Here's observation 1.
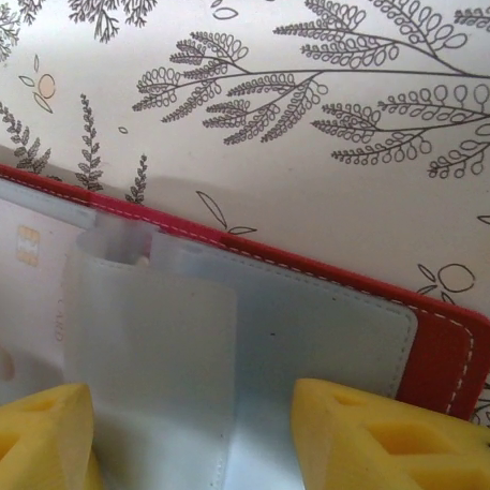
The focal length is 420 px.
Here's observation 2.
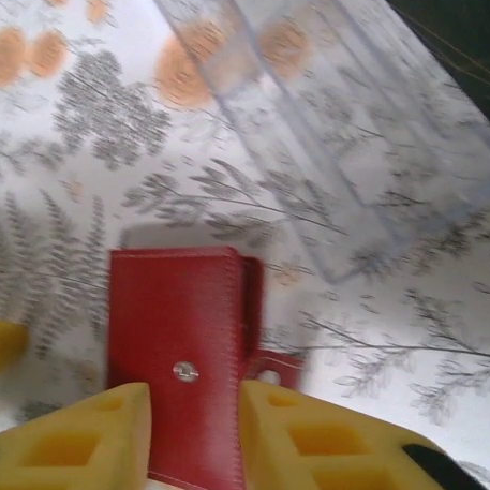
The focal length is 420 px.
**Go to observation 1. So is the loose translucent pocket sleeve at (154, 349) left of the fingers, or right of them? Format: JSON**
{"estimate": "left"}

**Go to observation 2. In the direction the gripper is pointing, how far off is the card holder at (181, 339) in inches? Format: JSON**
{"estimate_in": 2.8}

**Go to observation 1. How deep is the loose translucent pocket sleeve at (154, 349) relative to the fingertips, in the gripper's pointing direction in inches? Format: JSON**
{"estimate_in": 0.7}

